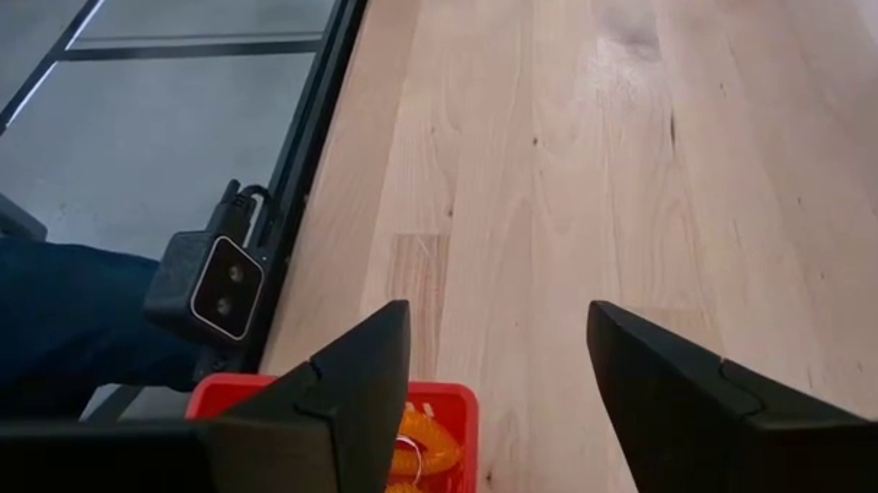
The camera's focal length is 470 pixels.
- Tell me the sideways distance I'd have to cover to line up with the red basket at (444,401). A rough figure will do.
- 17 millimeters to the left
- Robot, how far up or down in your own frame do you need to shift to line up with the red basket at (444,401)?
A. 63 millimeters down
B. 63 millimeters up
- A
- Along the gripper's axis, how far is the red basket at (444,401) ahead of the jaws?
A. 32 millimeters
B. 77 millimeters
C. 20 millimeters
D. 50 millimeters
- D
